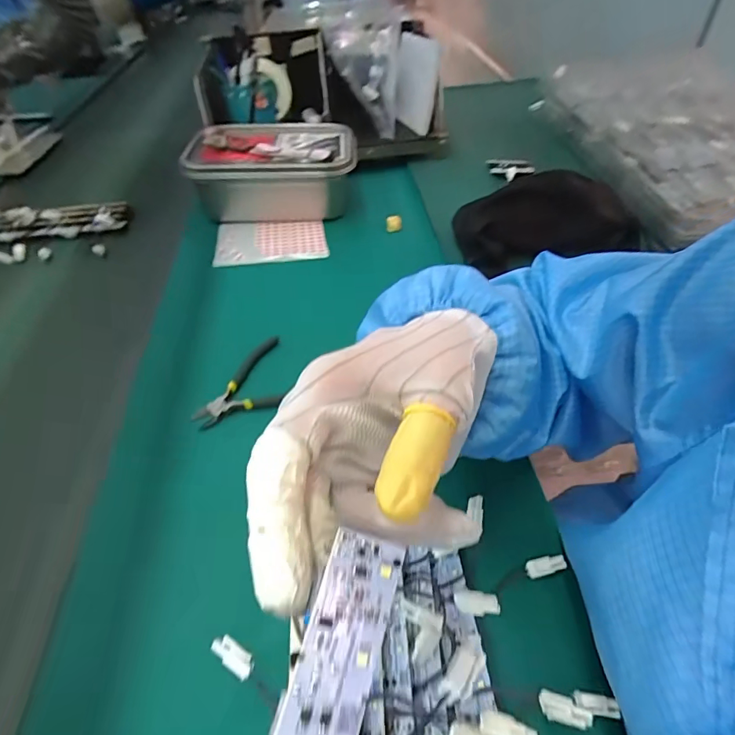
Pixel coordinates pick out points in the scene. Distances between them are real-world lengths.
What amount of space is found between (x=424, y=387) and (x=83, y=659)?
486mm

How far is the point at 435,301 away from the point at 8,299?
61.5cm

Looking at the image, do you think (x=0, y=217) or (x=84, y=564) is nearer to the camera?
(x=84, y=564)

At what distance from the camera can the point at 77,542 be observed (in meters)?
0.482

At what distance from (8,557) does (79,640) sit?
11.3cm

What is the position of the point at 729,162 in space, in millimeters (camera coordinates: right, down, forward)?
(488, -277, 601)

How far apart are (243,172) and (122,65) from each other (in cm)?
106.4

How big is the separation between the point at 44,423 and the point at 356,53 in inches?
31.05

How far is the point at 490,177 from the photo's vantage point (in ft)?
2.384

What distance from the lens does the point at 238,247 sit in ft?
2.012

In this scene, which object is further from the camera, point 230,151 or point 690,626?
point 230,151

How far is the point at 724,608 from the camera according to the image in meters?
0.160

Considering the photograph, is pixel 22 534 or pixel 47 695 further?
pixel 22 534

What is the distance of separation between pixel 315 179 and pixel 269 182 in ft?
0.208

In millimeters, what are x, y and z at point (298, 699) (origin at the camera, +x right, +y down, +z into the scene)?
(-18, 87, 117)

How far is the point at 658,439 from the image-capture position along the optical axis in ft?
0.952

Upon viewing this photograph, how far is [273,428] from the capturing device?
154 millimetres

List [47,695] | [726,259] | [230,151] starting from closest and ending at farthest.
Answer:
[726,259]
[47,695]
[230,151]

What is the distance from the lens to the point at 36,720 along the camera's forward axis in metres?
0.394

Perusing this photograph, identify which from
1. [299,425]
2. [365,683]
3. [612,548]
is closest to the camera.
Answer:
[365,683]

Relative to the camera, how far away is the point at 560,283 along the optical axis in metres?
0.345

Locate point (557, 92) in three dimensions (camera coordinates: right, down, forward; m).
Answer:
(0.352, -0.510, 0.827)

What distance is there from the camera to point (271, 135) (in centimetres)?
67.2
